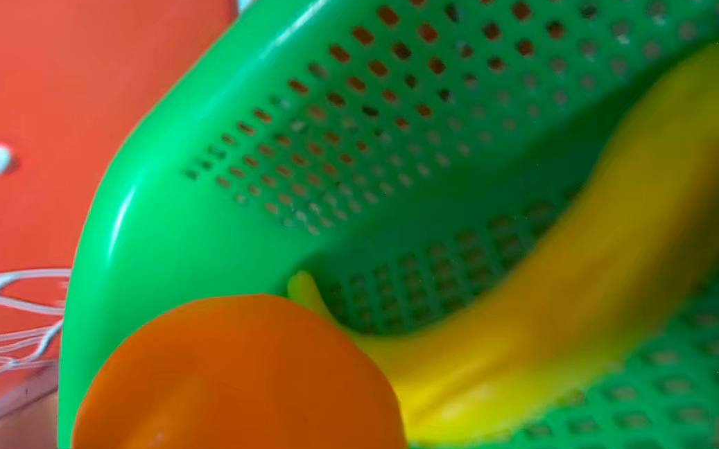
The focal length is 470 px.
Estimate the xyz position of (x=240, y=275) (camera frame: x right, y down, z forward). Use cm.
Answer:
(-5.2, 2.1, 19.8)

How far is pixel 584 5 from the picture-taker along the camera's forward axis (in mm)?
132

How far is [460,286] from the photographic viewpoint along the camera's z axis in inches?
7.12

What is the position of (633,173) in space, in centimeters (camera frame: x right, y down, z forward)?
(6.2, -1.2, 13.3)

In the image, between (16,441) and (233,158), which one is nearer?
(233,158)

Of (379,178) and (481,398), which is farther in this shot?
(379,178)

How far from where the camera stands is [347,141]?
0.515 feet

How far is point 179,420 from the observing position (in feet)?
0.247

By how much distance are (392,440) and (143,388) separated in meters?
0.047

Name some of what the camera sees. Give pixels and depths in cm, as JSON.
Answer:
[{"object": "green basket", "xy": [369, 92], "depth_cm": 14.1}, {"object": "orange", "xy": [239, 416], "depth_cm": 7.8}, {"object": "banana", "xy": [586, 293], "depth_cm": 13.3}]

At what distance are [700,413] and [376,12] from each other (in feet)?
0.400

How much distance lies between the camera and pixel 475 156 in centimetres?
16.6

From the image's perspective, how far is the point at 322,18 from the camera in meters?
0.116

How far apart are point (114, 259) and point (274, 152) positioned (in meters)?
0.072

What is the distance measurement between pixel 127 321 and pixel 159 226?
3.7 cm

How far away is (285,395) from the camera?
3.28 inches

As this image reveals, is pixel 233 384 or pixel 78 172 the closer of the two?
pixel 233 384

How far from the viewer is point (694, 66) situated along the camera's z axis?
135mm
